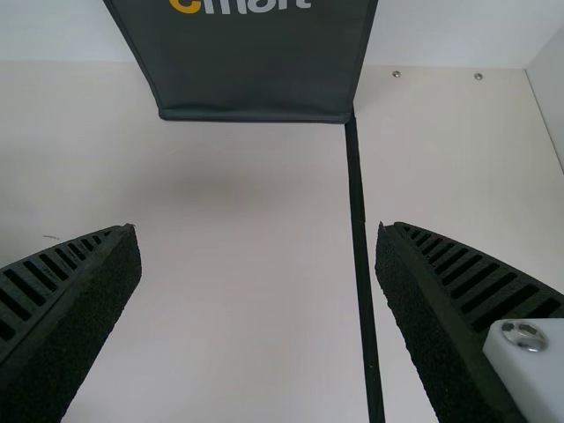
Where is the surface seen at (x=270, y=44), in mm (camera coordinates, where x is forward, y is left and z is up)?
(423, 14, 204)

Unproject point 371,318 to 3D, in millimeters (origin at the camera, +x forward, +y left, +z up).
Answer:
(418, -107, -130)

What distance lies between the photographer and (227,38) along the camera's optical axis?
1.362ft

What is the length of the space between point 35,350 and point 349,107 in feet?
1.680

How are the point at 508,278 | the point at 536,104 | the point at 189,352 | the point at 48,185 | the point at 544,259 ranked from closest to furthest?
the point at 508,278 < the point at 189,352 < the point at 544,259 < the point at 48,185 < the point at 536,104

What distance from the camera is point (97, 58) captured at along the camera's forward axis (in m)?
0.581

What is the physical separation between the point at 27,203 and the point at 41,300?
1.638ft

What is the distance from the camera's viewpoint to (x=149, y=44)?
1.390ft

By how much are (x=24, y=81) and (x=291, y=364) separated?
610 mm

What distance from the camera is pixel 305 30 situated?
15.97 inches

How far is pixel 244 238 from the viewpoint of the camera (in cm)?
45.9

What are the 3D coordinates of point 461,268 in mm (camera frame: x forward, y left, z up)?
(86, -45, -14)

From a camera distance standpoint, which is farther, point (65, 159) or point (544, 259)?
point (65, 159)

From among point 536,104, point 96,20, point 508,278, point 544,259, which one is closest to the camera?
point 508,278

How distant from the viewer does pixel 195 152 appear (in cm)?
51.3

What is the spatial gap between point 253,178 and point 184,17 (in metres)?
0.215

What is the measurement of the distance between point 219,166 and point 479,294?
0.455 m

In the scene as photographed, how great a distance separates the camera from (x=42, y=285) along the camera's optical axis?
3.14 inches

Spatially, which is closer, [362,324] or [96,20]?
[362,324]

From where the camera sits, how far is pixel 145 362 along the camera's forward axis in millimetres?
394

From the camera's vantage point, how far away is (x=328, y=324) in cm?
41.5

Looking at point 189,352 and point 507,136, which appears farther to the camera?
point 507,136

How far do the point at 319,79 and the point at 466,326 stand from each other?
451 millimetres
